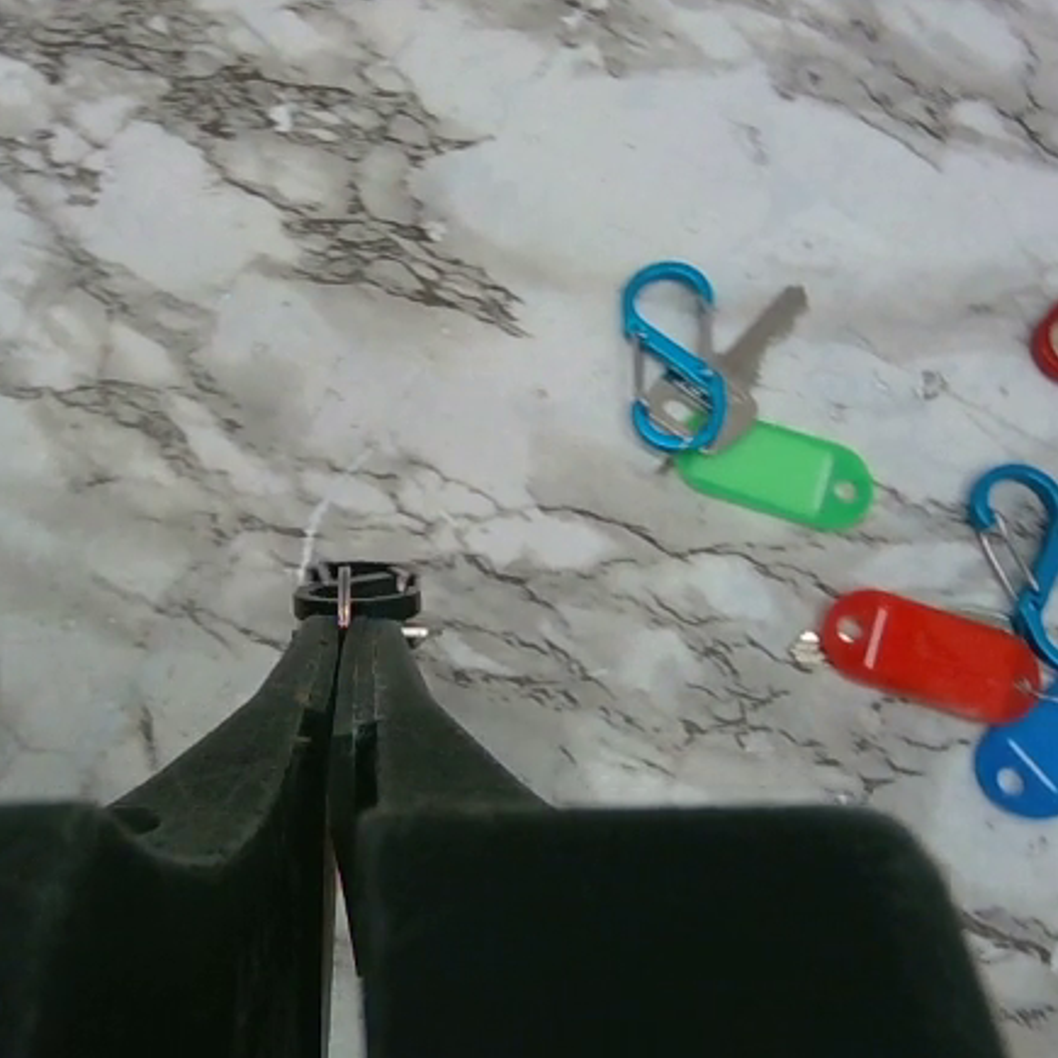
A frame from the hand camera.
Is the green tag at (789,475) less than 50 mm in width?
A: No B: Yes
B: Yes

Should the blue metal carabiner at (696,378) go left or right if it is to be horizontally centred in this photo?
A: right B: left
B: left

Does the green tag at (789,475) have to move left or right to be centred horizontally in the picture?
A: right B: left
B: left

